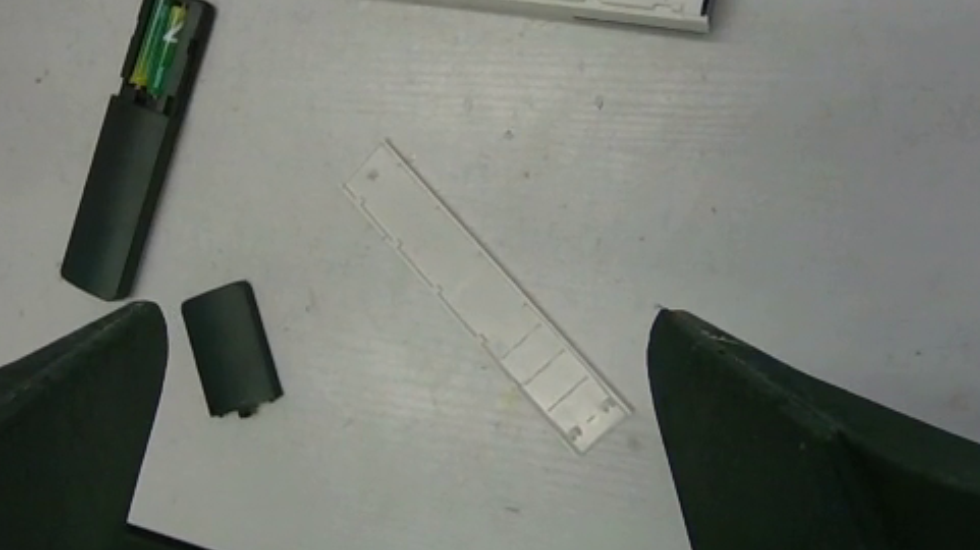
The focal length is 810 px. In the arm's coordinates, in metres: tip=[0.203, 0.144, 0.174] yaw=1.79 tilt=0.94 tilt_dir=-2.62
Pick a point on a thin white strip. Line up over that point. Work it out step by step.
Thin white strip: at (479, 294)
Spot straight below the gripper: (580, 274)
Offset right in the picture ≈ -0.041 m
Offset up in the picture ≈ -0.009 m
Picture right, in the arm's axes = (cos(yaw), sin(yaw)) = (cos(1.79), sin(1.79)) = (-0.217, 0.976)
Picture up, in the arm's axes = (-sin(yaw), cos(yaw)) = (-0.976, -0.217)
Move = offset right × picture right + offset up × picture up = -0.041 × (-0.217, 0.976) + (-0.009) × (-0.976, -0.217) = (0.018, -0.038) m
Goal = tip + move = (0.203, 0.144) + (0.018, -0.038) = (0.221, 0.106) m
Length of the move = √(0.018² + (-0.038)²) = 0.042 m
Lined up already (within 0.02 m)? 0.042 ≥ 0.02, so no
